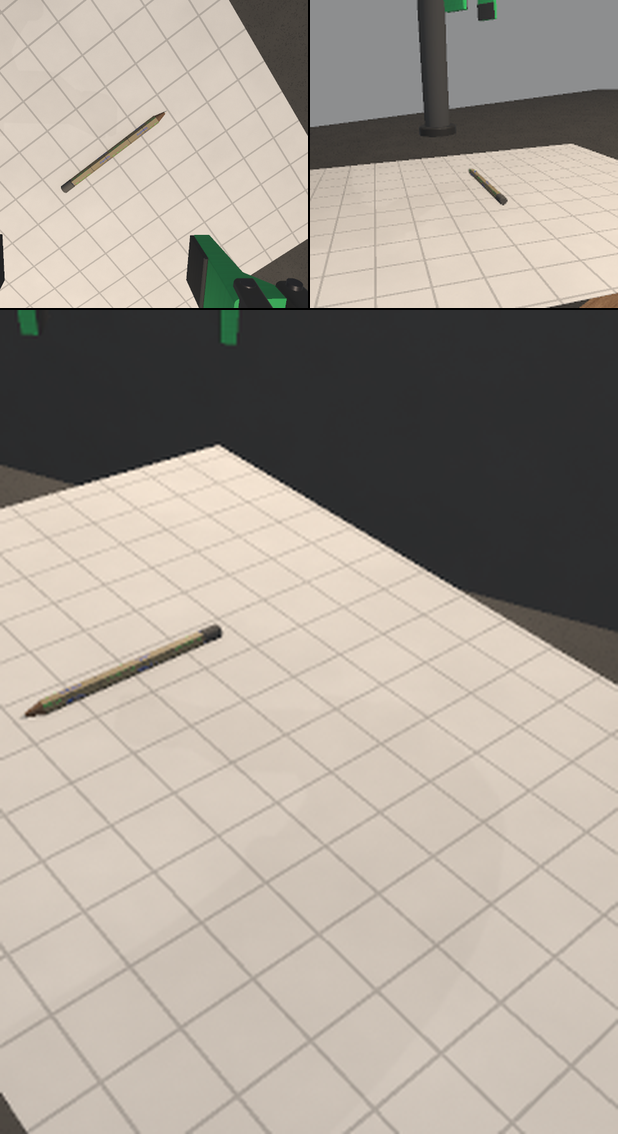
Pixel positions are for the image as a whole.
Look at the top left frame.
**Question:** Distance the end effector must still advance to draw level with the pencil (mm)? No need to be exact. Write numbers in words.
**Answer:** one hundred ninety-nine millimetres

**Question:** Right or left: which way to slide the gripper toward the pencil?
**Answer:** right

